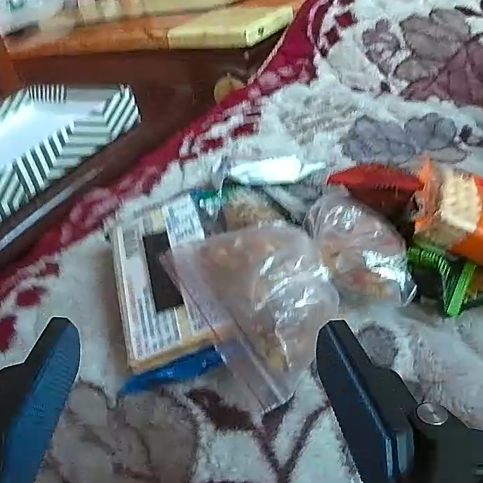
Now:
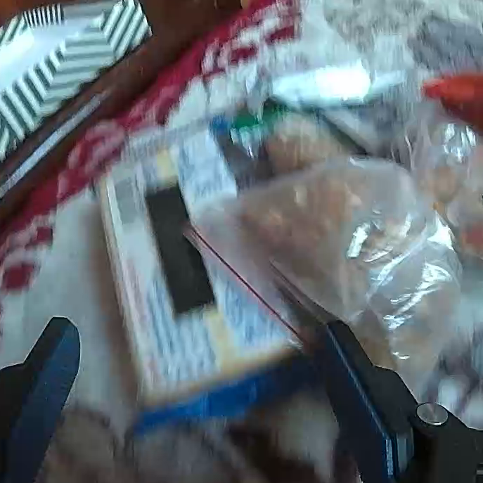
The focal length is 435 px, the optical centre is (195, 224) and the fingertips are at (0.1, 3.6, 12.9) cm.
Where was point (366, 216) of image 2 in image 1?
[275, 256]
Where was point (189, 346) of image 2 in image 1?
[163, 330]
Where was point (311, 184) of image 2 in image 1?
[246, 236]
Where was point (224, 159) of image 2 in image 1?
[198, 216]
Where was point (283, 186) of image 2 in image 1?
[230, 236]
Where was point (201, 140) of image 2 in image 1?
[184, 203]
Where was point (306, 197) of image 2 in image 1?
[241, 244]
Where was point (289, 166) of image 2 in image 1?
[237, 224]
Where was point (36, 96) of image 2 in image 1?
[47, 162]
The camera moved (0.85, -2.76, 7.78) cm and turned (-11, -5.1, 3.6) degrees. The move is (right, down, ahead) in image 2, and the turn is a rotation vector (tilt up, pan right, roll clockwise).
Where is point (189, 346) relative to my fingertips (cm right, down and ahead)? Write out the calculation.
Same point in image 1: (163, 330)
Lens distortion: small
With the camera's turn undone = (163, 330) rotated by (11, 5.1, -3.6) degrees = (206, 245)
Disparity in y = 245 - 346 = -101 px
Pixels from centre = 245 - 224 = 21 px
Depth = (focal length * move down - pixels from centre * move ahead) / disparity = (435 * (-2.76) - 21 * 7.78) / (-101) = (-1200.6 - 163.38) / (-101) = -1363.98 / (-101) = 13.5 cm
Right of the camera = (x - centre x) * depth / focal length = (189 - 195) * 13.5 / 435 = -0.2 cm
Down from the camera = (y - centre y) * depth / focal length = (346 - 224) * 13.5 / 435 = 3.8 cm
From the fingertips = (right, down, depth) - fingertips = (-0.2, 3.8, 13.5) - (0.1, 3.6, 12.9) = (-0.3, 0.2, 0.6) cm
Between the fingers? yes
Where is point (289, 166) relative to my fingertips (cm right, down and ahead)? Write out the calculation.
Same point in image 1: (237, 224)
Lens distortion: small
With the camera's turn undone = (237, 224) rotated by (11, 5.1, -3.6) degrees = (275, 135)
Disparity in y = 135 - 166 = -31 px
Pixels from centre = 135 - 224 = -89 px
Depth = (focal length * move down - pixels from centre * move ahead) / disparity = (435 * (-2.76) - (-89) * 7.78) / (-31) = (-1200.6 - (-692.42)) / (-31) = -508.18 / (-31) = 16.4 cm
Right of the camera = (x - centre x) * depth / focal length = (289 - 195) * 16.4 / 435 = 3.5 cm
Down from the camera = (y - centre y) * depth / focal length = (166 - 224) * 16.4 / 435 = -2.2 cm
From the fingertips = (right, down, depth) - fingertips = (3.5, -2.2, 16.4) - (0.1, 3.6, 12.9) = (3.4, -5.8, 3.5) cm
Between the fingers? no
